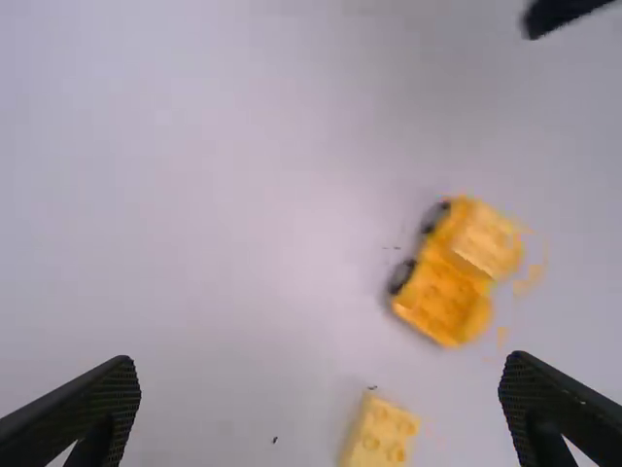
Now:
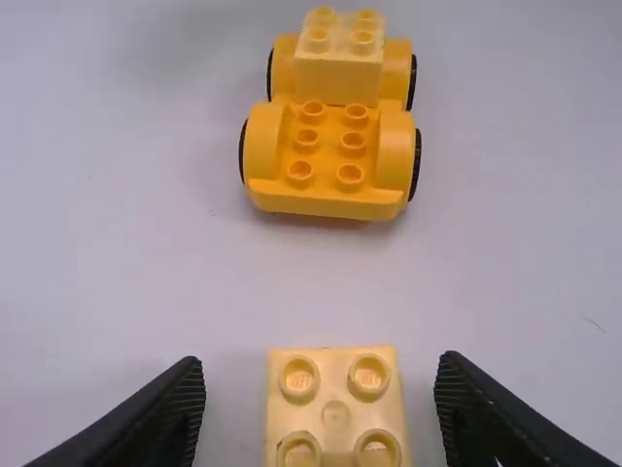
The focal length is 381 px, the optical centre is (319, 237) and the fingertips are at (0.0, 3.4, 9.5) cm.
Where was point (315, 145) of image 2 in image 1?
[435, 299]
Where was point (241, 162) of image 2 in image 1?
[396, 288]
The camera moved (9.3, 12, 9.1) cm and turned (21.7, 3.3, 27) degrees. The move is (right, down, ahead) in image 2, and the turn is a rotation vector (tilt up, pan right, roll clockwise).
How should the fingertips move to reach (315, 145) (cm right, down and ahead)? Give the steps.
In image 1: (435, 299)
Lens distortion: small
Corrected for the turn = (435, 299) rotated by (-21.7, -3.3, -27) degrees = (476, 391)
Disparity in y = 391 - 145 = 246 px
Pixels from centre = 391 - 237 = 154 px
Depth = (focal length * move down - pixels from centre * move ahead) / disparity = (381 * 12 - 154 * 9.1) / 246 = (4572 - 1401.4) / 246 = 3170.6 / 246 = 12.9 cm
Right of the camera = (x - centre x) * depth / focal length = (315 - 319) * 12.9 / 381 = -0.1 cm
Down from the camera = (y - centre y) * depth / focal length = (145 - 237) * 12.9 / 381 = -3.1 cm
From the fingertips = (right, down, depth) - fingertips = (-0.1, -3.1, 12.9) - (0.0, 3.4, 9.5) = (-0.1, -6.5, 3.4) cm
Between the fingers? no
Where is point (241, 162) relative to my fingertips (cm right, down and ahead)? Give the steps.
In image 1: (396, 288)
Lens distortion: small
Corrected for the turn = (396, 288) rotated by (-21.7, -3.3, -27) degrees = (433, 401)
Disparity in y = 401 - 162 = 239 px
Pixels from centre = 401 - 237 = 164 px
Depth = (focal length * move down - pixels from centre * move ahead) / disparity = (381 * 12 - 164 * 9.1) / 239 = (4572 - 1492.4) / 239 = 3079.6 / 239 = 12.9 cm
Right of the camera = (x - centre x) * depth / focal length = (241 - 319) * 12.9 / 381 = -2.6 cm
Down from the camera = (y - centre y) * depth / focal length = (162 - 237) * 12.9 / 381 = -2.5 cm
From the fingertips = (right, down, depth) - fingertips = (-2.6, -2.5, 12.9) - (0.0, 3.4, 9.5) = (-2.6, -5.9, 3.4) cm
Between the fingers? no
